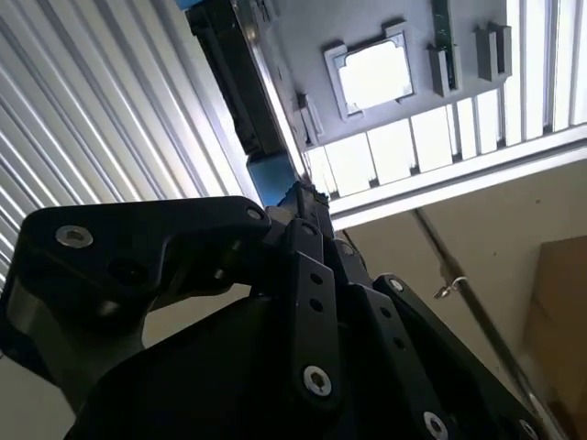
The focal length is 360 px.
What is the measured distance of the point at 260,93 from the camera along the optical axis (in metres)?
0.153

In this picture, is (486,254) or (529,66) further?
(486,254)

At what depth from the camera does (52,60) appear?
0.286m

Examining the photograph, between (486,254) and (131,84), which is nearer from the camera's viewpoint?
(131,84)

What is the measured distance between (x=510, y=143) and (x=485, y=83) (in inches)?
2.71

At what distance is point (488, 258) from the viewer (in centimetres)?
110.1

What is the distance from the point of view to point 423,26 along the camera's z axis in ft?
0.871

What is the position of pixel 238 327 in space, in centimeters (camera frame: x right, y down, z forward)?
(-1.2, 2.4, 7.9)

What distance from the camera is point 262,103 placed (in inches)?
6.10

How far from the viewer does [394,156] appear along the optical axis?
33.0cm

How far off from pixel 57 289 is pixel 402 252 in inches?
43.18

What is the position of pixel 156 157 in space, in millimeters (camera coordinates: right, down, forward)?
(-124, -56, 332)

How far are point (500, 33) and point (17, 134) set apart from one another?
0.399 metres

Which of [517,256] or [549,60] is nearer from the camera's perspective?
[549,60]

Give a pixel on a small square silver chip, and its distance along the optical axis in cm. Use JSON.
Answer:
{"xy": [375, 74], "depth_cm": 27.3}

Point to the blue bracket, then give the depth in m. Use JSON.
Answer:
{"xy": [276, 183], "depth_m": 0.172}

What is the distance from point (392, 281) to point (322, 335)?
5.0cm

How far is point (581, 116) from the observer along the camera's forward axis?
31.1 cm

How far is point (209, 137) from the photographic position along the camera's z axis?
321mm
